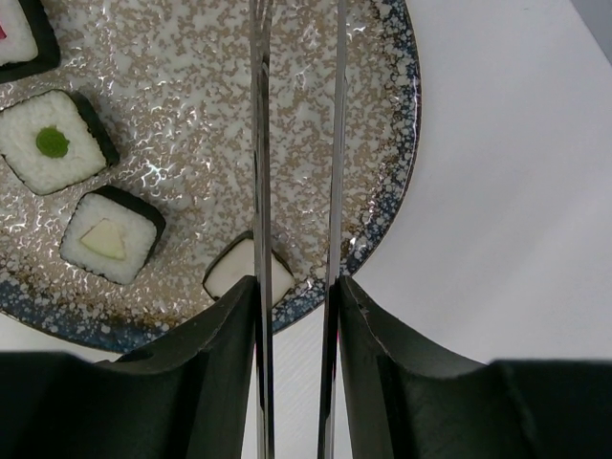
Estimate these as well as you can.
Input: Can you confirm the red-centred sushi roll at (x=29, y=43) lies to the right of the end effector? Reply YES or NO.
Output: NO
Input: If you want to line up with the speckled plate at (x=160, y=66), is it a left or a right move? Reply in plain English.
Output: To reach the speckled plate, the hand has to go left.
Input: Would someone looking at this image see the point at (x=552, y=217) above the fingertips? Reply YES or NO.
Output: YES.
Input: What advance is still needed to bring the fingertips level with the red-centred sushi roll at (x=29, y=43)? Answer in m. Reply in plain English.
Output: Only counting the approach direction, the red-centred sushi roll at (x=29, y=43) is forward of the fingertip plane by 0.086m.
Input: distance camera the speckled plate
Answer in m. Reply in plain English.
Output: In camera coordinates, the speckled plate has a depth of 0.192m.
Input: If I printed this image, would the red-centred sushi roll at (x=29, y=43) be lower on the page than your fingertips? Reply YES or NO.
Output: NO.
